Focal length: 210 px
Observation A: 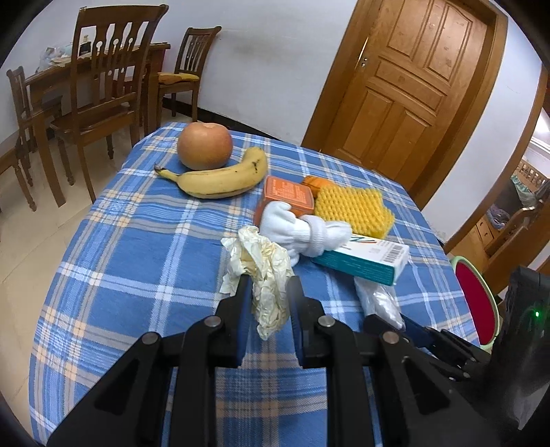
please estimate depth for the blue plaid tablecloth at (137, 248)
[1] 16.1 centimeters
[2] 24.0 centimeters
1
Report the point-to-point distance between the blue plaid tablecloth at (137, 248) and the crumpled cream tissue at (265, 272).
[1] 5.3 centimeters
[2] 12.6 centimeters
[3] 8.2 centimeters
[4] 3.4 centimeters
2
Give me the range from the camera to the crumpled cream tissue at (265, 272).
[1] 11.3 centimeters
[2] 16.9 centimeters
1
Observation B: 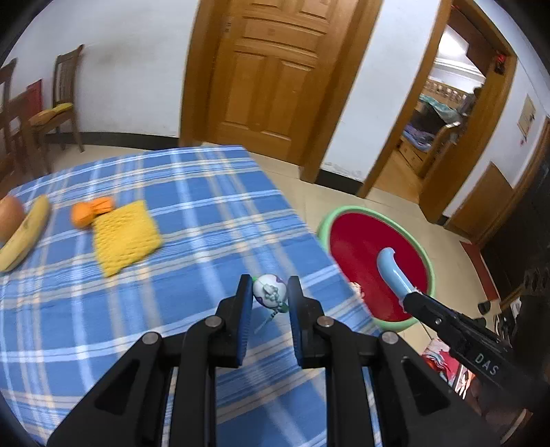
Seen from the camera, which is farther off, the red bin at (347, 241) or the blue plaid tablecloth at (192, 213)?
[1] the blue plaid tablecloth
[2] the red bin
2
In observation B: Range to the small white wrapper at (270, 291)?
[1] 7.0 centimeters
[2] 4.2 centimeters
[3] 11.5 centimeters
3
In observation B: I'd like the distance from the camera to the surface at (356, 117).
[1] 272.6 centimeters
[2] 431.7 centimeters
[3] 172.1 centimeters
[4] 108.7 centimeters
4
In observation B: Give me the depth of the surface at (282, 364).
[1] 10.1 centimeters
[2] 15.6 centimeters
2
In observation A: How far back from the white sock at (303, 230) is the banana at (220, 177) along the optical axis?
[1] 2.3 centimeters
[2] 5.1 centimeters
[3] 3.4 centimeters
2
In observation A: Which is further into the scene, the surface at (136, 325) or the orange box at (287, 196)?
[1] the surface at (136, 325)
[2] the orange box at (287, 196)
2
